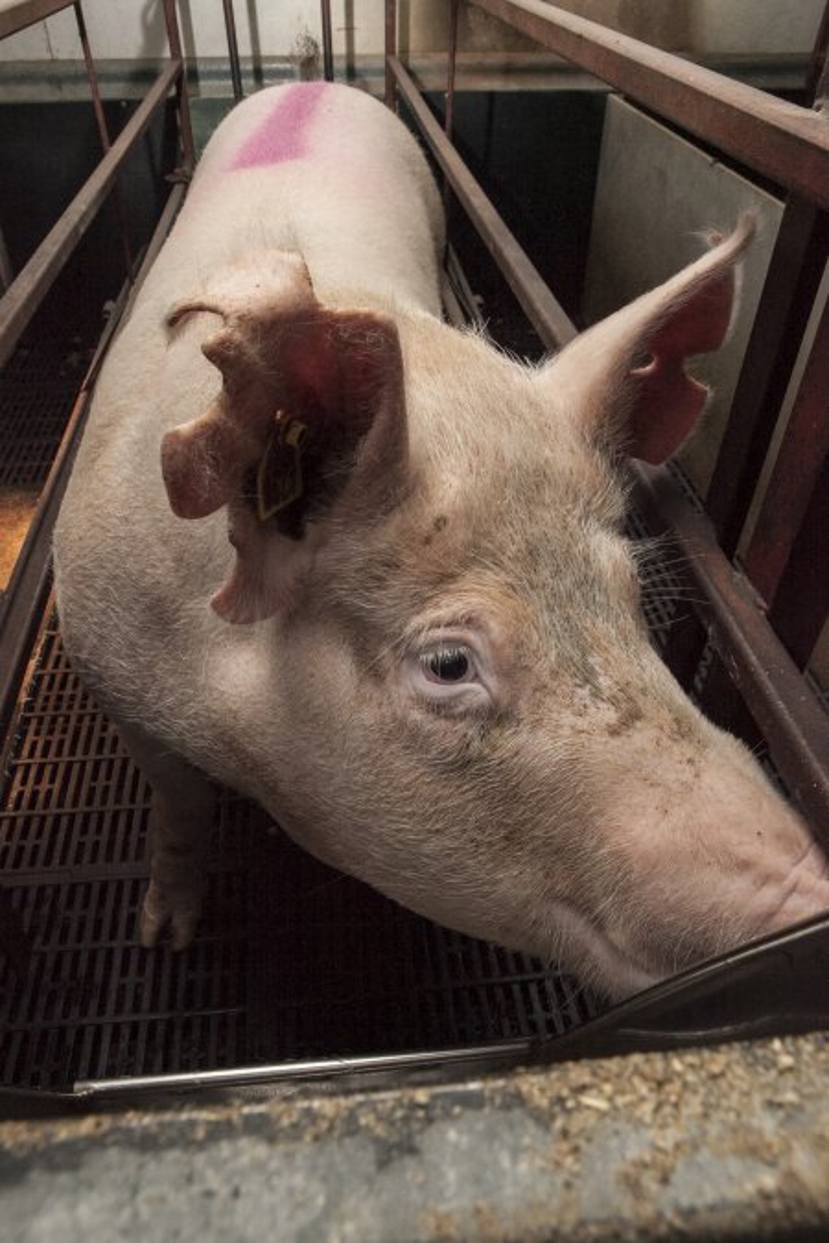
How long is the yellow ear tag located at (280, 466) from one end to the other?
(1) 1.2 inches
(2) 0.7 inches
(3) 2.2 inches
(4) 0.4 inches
3
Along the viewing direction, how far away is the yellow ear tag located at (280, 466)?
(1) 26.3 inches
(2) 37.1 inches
1
